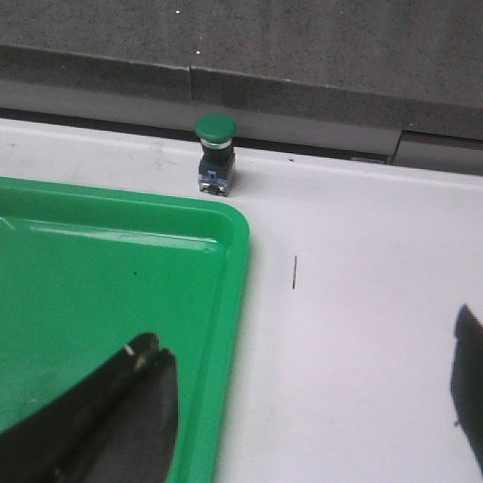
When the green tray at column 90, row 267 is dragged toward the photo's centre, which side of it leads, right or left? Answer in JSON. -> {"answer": "right"}
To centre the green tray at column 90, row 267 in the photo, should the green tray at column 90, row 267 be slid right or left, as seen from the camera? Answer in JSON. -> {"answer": "right"}
